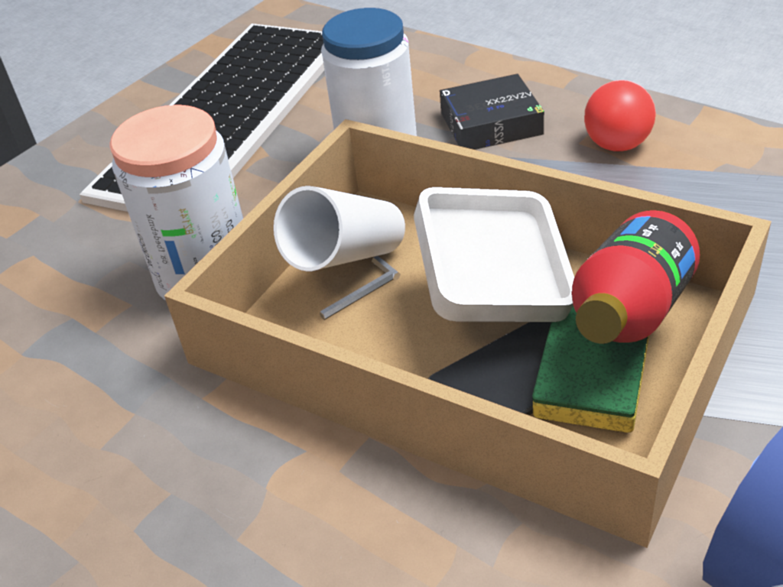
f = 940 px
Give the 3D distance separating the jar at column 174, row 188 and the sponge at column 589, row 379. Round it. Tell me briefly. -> Best guess: 34 centimeters.
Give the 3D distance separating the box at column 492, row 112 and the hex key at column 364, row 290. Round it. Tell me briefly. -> Best guess: 26 centimeters.
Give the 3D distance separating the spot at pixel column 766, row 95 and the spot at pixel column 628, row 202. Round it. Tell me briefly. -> Best guess: 185 centimeters.
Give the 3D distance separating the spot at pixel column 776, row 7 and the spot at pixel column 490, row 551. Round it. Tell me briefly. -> Best guess: 253 centimeters.
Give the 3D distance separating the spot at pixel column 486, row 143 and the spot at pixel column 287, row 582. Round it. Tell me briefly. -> Best guess: 50 centimeters.
